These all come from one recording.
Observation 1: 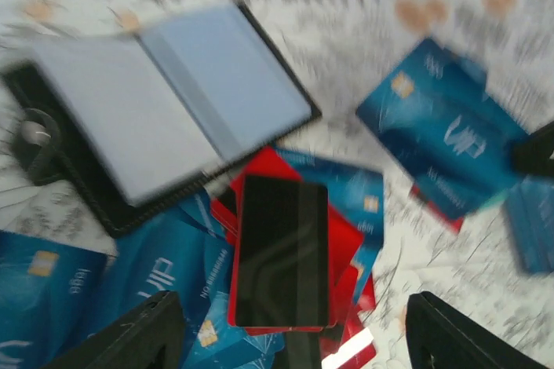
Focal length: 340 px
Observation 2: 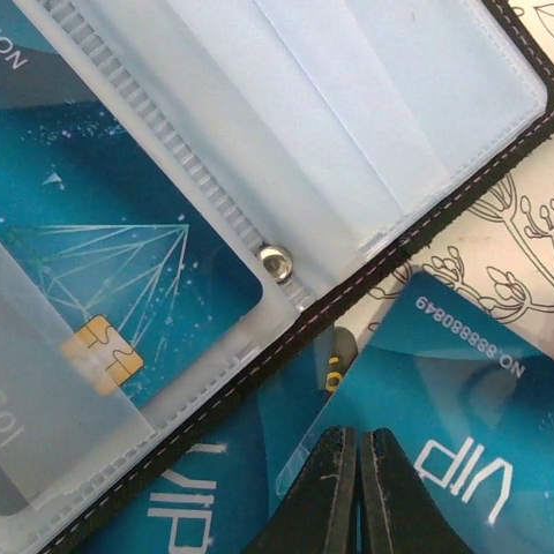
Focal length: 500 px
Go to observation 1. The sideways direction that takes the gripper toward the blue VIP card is left.
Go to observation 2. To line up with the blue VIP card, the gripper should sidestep right.
